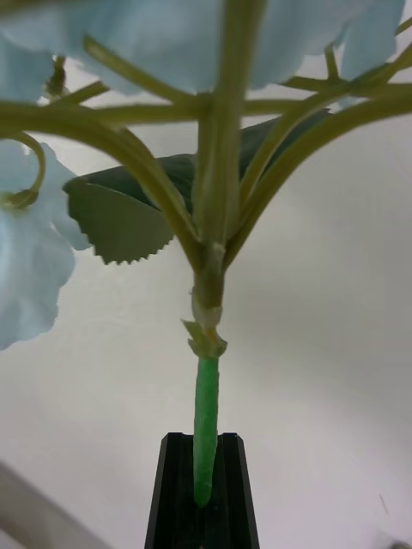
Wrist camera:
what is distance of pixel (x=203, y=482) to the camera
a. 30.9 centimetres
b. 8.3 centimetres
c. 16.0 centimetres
b.
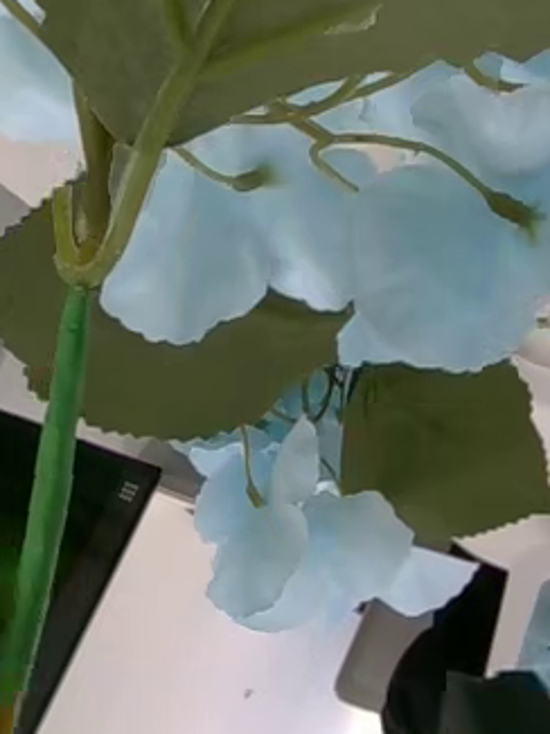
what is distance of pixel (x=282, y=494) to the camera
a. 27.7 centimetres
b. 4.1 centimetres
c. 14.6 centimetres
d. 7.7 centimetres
a.
